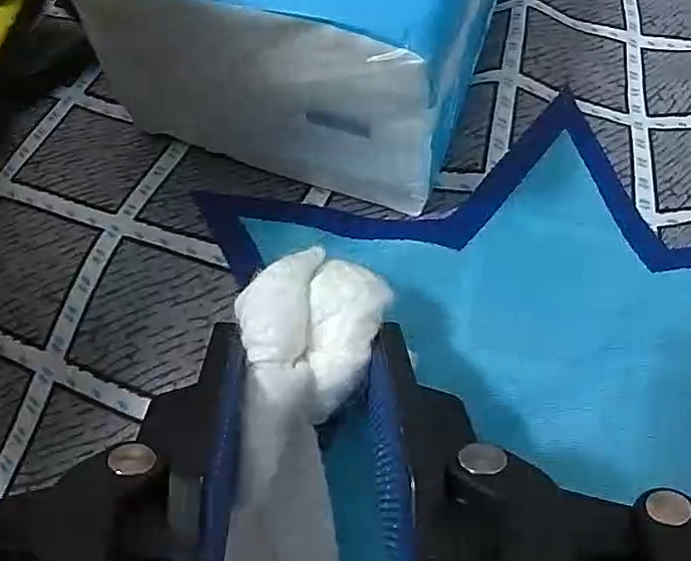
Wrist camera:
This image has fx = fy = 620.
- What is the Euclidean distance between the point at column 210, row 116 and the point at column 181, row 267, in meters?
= 0.038
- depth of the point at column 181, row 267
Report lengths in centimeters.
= 14.0
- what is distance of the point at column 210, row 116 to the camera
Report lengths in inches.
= 5.7
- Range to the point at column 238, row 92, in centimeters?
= 13.3
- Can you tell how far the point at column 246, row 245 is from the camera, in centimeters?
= 14.4
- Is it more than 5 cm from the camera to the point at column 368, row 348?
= Yes
